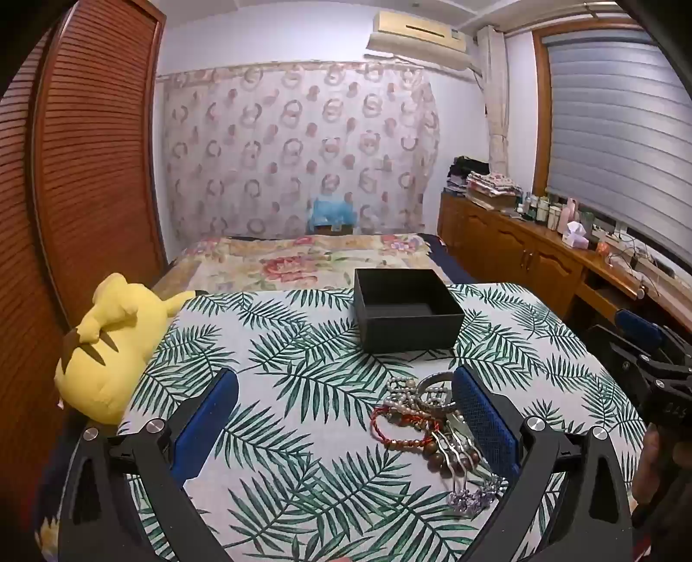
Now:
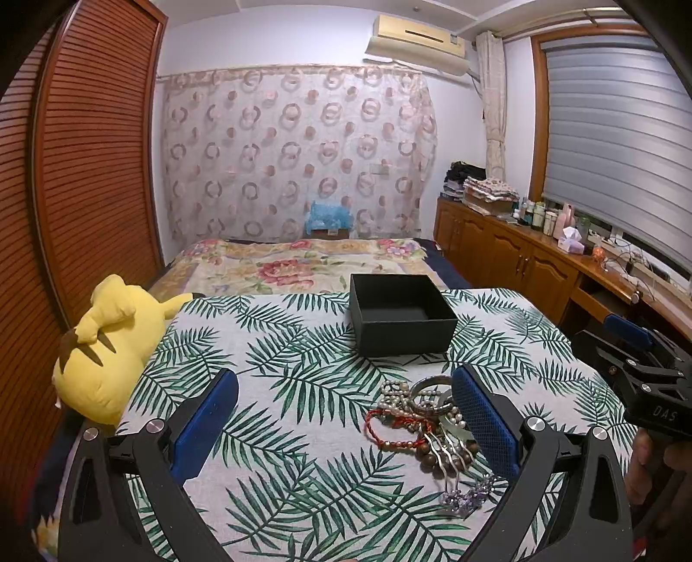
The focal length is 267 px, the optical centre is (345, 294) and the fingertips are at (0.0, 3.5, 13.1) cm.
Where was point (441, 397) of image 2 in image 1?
[448, 394]
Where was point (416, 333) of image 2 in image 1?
[422, 329]
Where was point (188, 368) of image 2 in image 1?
[190, 366]
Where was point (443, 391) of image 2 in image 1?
[450, 388]
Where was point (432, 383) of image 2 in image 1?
[439, 379]
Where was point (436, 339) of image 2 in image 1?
[442, 334]
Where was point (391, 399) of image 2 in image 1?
[397, 396]
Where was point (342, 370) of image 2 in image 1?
[347, 367]
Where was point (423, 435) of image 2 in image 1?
[430, 433]
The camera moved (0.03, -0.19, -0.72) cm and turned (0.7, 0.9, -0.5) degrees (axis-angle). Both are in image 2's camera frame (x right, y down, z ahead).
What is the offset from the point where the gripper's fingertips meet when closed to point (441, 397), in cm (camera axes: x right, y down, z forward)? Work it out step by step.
Same point in image 1: (448, 394)
Lens distortion: too large to triangulate
Estimated depth: about 26.6 cm
Right of the camera: about 10.6 cm
Down from the camera: about 11.4 cm
From the fingertips = (right, down, depth) - fingertips = (10.6, 11.4, 26.6) - (0.0, 3.5, 13.1) = (10.6, 7.9, 13.5) cm
Between the fingers? no
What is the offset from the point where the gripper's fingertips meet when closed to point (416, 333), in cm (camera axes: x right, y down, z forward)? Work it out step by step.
Same point in image 1: (422, 329)
Lens distortion: small
Corrected for the turn = (422, 329) rotated by (-0.7, -0.9, 0.5) degrees = (417, 333)
Disparity in x = 417 - 416 = 1 px, too small to triangulate
Estimated depth: about 32.2 cm
Right of the camera: about 8.8 cm
Down from the camera: about 4.9 cm
From the fingertips = (right, down, depth) - fingertips = (8.8, 4.9, 32.2) - (0.0, 3.5, 13.1) = (8.8, 1.4, 19.1) cm
Between the fingers? no
